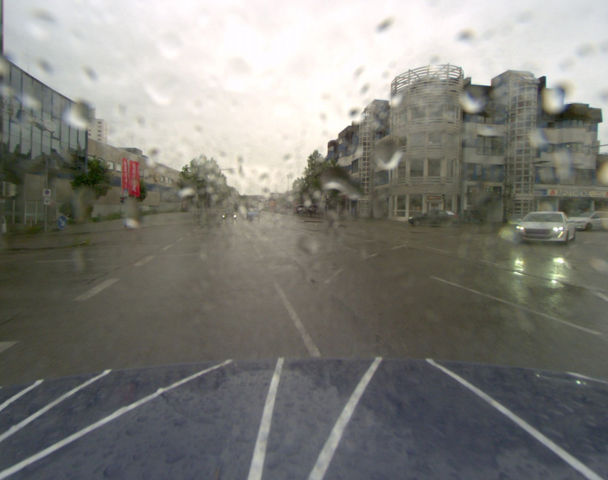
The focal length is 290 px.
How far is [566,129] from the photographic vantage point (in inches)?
1445

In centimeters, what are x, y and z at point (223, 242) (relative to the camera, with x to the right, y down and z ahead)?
(-401, 8, 1385)

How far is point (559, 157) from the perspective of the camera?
123 feet

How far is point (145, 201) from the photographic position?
181 feet

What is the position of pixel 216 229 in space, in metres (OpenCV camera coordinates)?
(-6.59, -0.79, 20.92)

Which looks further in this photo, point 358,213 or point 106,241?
point 358,213

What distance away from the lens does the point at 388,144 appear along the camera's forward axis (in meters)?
40.7

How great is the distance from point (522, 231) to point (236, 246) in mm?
13311

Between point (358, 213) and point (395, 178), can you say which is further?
point (358, 213)

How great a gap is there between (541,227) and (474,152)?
82.8ft

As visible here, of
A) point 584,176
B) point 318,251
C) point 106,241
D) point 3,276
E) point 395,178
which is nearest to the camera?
point 3,276

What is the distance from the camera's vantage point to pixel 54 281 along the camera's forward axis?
6342 millimetres

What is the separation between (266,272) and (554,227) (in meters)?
13.6

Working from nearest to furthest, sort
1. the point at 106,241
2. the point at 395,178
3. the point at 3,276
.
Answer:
the point at 3,276 → the point at 106,241 → the point at 395,178

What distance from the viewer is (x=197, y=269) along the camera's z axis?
7822mm

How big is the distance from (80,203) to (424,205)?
37668mm

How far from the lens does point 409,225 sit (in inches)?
1178

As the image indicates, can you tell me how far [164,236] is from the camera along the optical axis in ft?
53.9

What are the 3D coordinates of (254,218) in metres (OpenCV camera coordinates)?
(-6.61, -2.78, 37.07)

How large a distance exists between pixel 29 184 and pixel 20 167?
591cm

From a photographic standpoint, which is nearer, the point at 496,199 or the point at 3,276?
the point at 3,276

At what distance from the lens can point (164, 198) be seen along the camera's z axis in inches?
2510

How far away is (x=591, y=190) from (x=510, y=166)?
40.6ft
